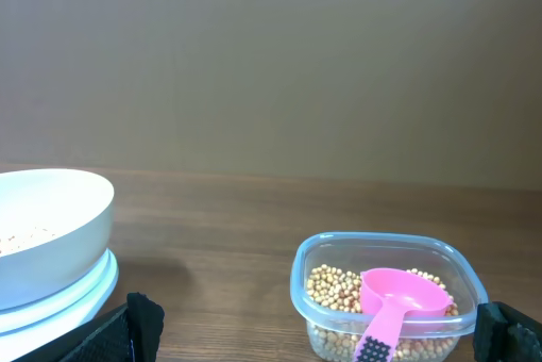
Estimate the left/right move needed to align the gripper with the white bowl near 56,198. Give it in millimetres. 287 millimetres to the left
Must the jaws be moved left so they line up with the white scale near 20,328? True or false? true
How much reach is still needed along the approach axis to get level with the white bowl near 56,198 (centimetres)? approx. 26.1 centimetres
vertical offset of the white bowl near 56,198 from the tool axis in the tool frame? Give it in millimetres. 91 millimetres down
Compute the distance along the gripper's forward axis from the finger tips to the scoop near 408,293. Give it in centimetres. approx. 16.8 centimetres
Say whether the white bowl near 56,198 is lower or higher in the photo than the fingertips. higher
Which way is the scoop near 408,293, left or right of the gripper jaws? right
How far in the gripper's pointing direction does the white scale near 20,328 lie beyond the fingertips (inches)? approx. 5.2 inches
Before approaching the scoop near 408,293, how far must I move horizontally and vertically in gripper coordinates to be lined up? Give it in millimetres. 79 millimetres to the right, 138 millimetres down
